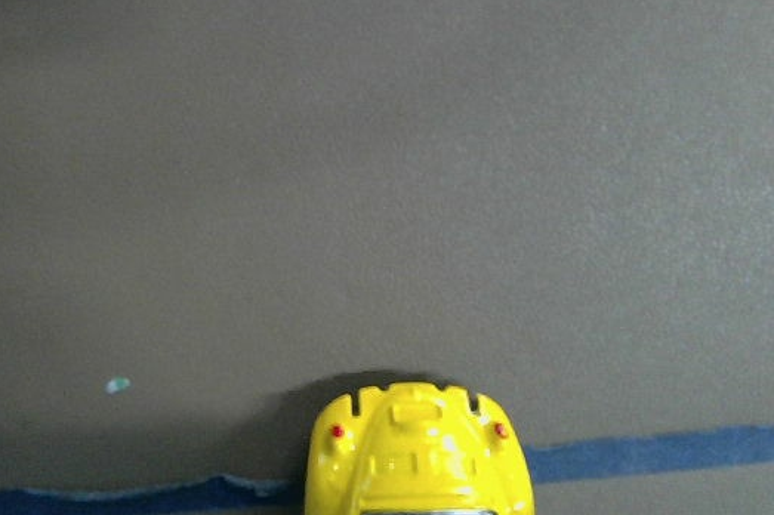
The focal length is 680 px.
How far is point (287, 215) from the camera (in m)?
0.152
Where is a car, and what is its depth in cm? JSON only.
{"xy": [416, 489], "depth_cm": 12.5}
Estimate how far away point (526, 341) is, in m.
0.157
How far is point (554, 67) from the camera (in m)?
0.147
